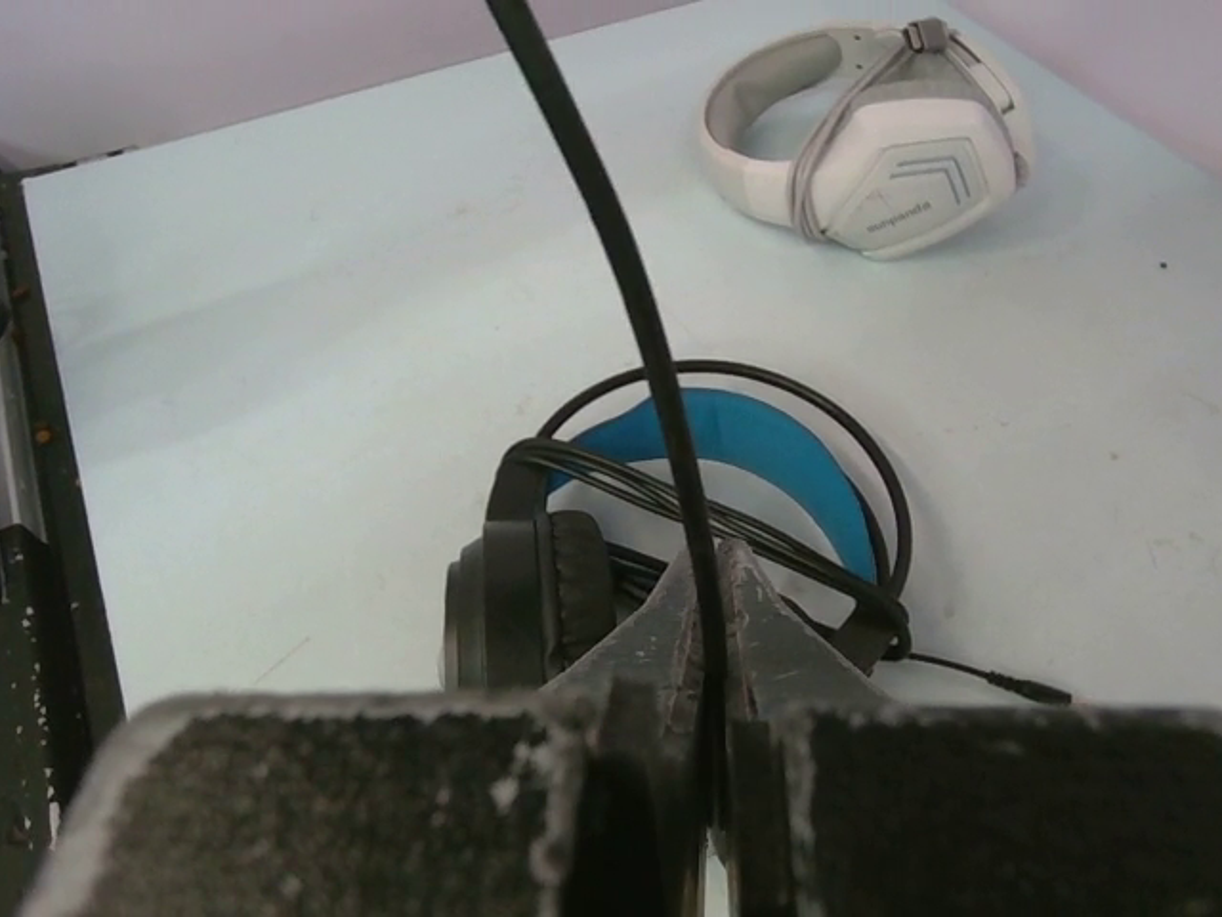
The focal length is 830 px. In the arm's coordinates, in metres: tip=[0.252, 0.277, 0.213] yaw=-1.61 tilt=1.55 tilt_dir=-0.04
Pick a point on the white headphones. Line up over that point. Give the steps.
White headphones: pixel (915, 157)
Going straight down, the gripper lands at: (706, 841)
Offset right in the image ≈ 0.110 m
Offset up in the image ≈ 0.318 m
Image right, in the arm's axes = (cos(yaw), sin(yaw)) = (cos(-1.61), sin(-1.61)) = (-0.039, -0.999)
Image up, in the arm's axes = (-sin(yaw), cos(yaw)) = (0.999, -0.039)
Move = offset right × image right + offset up × image up = 0.110 × (-0.039, -0.999) + 0.318 × (0.999, -0.039) = (0.313, -0.122) m
Goal = tip + move = (0.252, 0.277) + (0.313, -0.122) = (0.565, 0.155) m
Length of the move = √(0.313² + (-0.122)²) = 0.336 m
Already lined up (within 0.02 m)? 0.336 ≥ 0.02, so no
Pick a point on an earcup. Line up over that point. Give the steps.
Earcup: pixel (583, 583)
Going straight down, the gripper lands at: (706, 841)
Offset right in the image ≈ -0.040 m
Offset up in the image ≈ 0.054 m
Image right, in the arm's axes = (cos(yaw), sin(yaw)) = (cos(-1.61), sin(-1.61)) = (-0.039, -0.999)
Image up, in the arm's axes = (-sin(yaw), cos(yaw)) = (0.999, -0.039)
Move = offset right × image right + offset up × image up = -0.040 × (-0.039, -0.999) + 0.054 × (0.999, -0.039) = (0.056, 0.038) m
Goal = tip + move = (0.252, 0.277) + (0.056, 0.038) = (0.308, 0.315) m
Length of the move = √(0.056² + 0.038²) = 0.068 m
Already lined up (within 0.02 m)? 0.068 ≥ 0.02, so no
